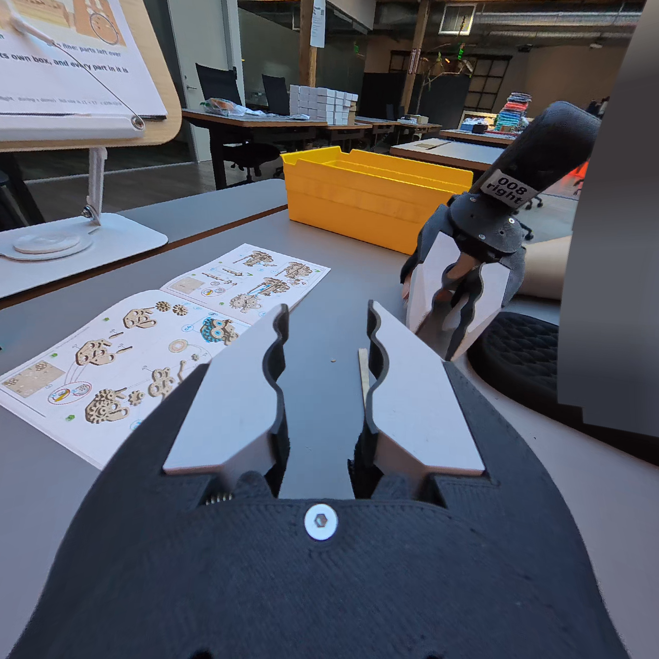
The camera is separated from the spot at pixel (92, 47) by 27 centimeters.
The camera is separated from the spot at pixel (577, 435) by 21 centimeters.
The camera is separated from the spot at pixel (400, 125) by 451 centimeters.
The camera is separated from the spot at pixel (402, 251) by 44 centimeters.
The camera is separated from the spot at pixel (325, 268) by 38 centimeters.
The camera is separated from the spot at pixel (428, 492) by 6 centimeters.
